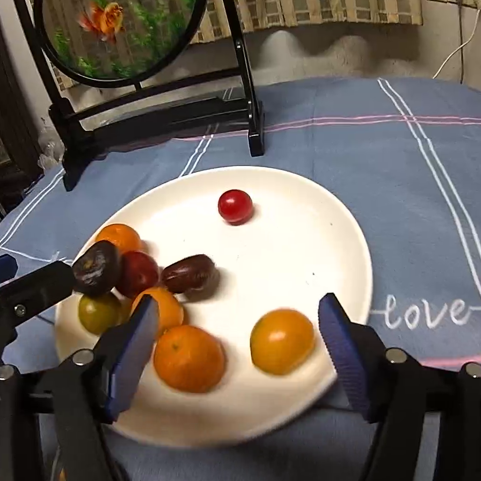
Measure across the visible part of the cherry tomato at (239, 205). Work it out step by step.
Physical size: about 3.2 cm
Edge pixels: (220, 215), (251, 199)
Apparent size = sqrt((251 - 220)^2 + (215 - 199)^2) = 35 px
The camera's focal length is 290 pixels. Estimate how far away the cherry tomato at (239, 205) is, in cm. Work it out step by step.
Depth = focal length * physical size / apparent size = 290 * 3.2 / 35 = 26.5 cm
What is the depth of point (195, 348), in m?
0.157
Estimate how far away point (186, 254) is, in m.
0.261
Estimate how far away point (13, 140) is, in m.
1.130
